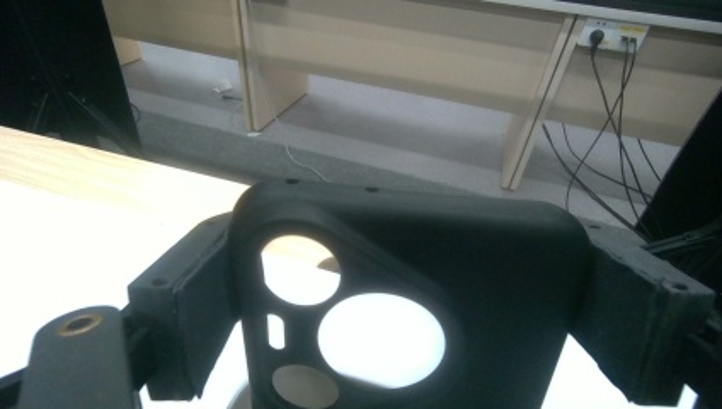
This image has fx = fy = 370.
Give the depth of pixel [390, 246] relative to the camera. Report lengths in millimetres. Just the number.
78
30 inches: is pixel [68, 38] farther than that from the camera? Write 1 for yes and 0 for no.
1
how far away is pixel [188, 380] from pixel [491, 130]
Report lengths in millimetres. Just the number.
2114
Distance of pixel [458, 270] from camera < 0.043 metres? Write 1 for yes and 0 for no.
0
